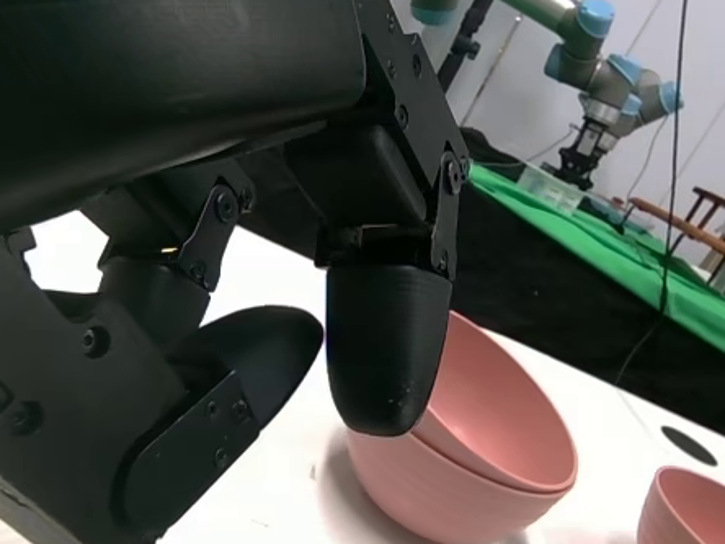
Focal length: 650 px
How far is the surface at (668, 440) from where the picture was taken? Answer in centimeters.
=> I'd say 61.8 centimeters.
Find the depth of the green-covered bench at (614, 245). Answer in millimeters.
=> Approximately 1069 millimeters.
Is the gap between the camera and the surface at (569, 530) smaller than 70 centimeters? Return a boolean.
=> True
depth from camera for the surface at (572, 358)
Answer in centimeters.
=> Estimated at 103.0 centimeters.
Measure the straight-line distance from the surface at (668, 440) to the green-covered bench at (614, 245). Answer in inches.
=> Roughly 20.1 inches.
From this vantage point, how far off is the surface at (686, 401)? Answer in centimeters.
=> It's 105.7 centimeters away.
